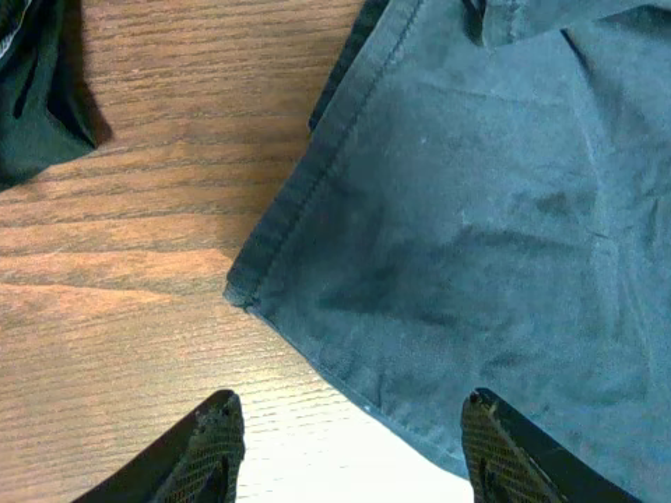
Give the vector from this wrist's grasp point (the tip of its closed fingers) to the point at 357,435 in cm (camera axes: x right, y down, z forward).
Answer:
(0.6, 4.8, 10.7)

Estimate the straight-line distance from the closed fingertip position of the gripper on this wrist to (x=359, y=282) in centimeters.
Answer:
11.2

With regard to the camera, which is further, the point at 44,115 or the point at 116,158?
the point at 116,158

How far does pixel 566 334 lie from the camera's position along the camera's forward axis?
8.11 inches

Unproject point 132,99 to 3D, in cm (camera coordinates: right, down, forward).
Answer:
(-9.4, -7.0, 21.3)

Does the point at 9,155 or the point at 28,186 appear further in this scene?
the point at 28,186

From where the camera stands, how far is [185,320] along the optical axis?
20.5cm

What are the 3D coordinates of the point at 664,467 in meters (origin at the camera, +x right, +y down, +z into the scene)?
(0.152, 0.100, 0.201)

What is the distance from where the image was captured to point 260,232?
0.660 ft

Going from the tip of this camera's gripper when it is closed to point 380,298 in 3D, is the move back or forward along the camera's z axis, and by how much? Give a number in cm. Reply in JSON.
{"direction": "forward", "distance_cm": 11.0}

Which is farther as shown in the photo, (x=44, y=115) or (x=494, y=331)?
(x=494, y=331)

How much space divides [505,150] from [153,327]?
0.596 feet

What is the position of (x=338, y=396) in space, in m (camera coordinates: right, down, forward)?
(0.002, 0.065, 0.204)

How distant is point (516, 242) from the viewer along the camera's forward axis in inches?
8.24

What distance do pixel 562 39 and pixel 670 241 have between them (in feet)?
0.364

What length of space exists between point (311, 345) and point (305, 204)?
63 mm

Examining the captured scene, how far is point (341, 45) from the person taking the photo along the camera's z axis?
21.6cm

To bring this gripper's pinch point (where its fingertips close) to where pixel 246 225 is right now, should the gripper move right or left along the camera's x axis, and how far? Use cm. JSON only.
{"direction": "left", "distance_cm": 4.3}

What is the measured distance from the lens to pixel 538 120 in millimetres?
214

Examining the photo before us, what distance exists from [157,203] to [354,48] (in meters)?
0.117

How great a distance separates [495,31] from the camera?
213mm

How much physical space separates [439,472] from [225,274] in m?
0.131

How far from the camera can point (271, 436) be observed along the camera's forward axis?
0.662 feet

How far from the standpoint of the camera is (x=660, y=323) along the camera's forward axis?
0.207 metres

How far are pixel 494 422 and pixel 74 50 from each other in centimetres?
23.6
